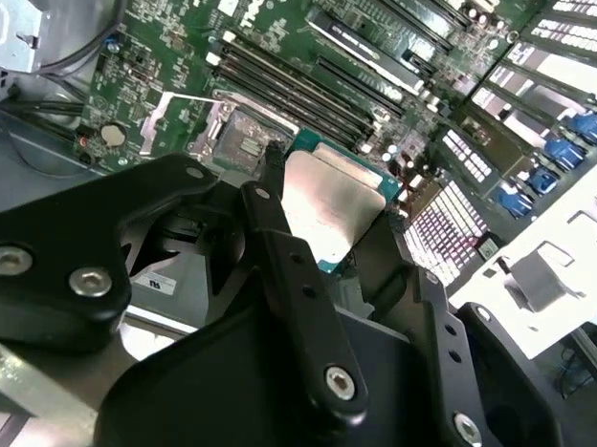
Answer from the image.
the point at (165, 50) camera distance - 30 cm
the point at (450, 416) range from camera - 7 cm
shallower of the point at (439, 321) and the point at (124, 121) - The point at (439, 321)
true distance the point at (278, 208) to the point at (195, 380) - 6 cm
